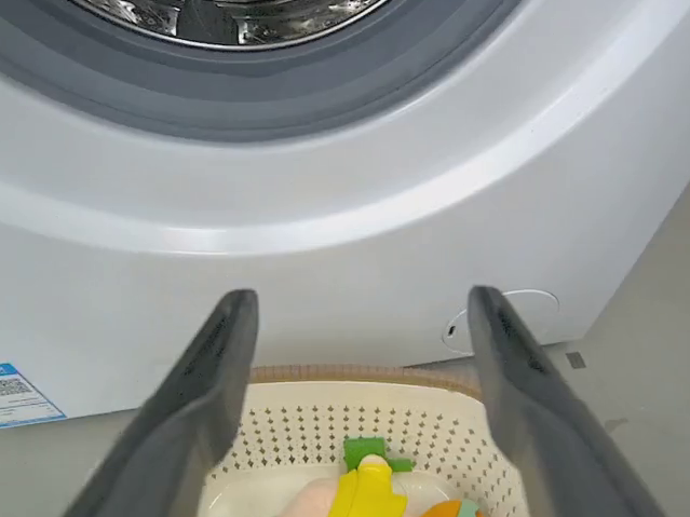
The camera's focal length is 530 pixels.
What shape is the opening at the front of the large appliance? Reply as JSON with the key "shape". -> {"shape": "round"}
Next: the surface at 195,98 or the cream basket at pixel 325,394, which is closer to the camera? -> The surface at 195,98
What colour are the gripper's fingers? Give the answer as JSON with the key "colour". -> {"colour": "dark grey"}
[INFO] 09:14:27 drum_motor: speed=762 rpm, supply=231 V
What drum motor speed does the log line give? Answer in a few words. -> 762 rpm
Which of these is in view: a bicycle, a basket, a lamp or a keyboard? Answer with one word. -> Basket
